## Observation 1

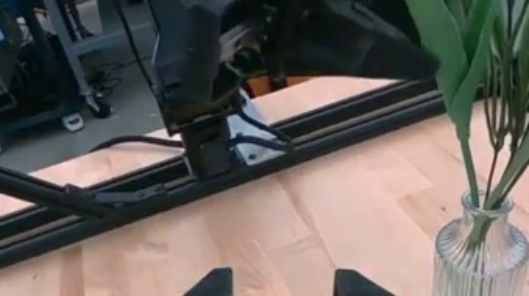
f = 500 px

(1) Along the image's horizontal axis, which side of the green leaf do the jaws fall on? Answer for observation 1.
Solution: left
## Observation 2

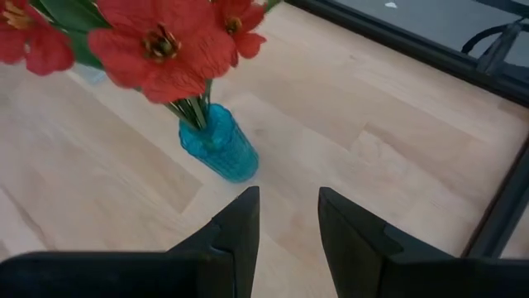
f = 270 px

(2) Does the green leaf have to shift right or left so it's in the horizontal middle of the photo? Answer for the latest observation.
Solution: right
